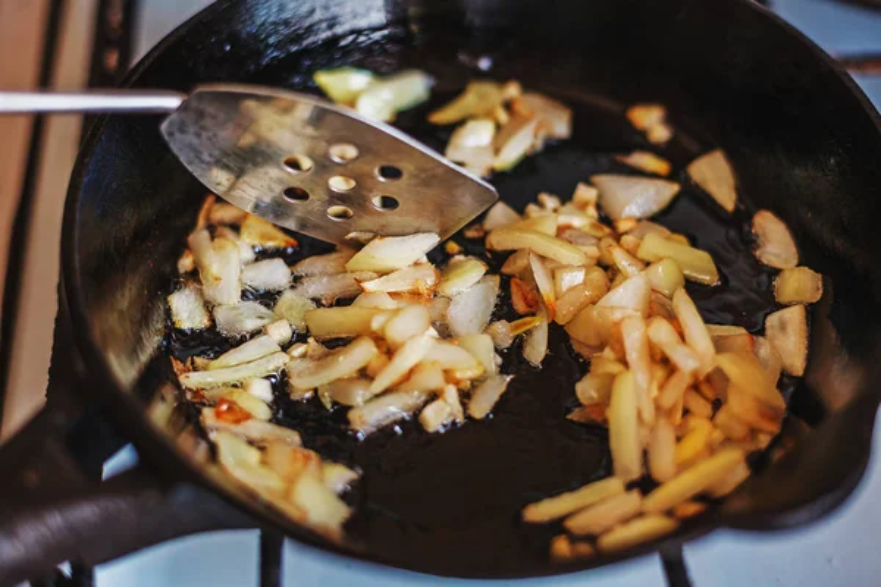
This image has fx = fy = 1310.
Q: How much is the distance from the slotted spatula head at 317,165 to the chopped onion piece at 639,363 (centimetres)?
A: 10.6
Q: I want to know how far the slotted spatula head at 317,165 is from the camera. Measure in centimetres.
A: 37.2
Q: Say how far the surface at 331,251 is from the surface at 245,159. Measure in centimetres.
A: 4.7
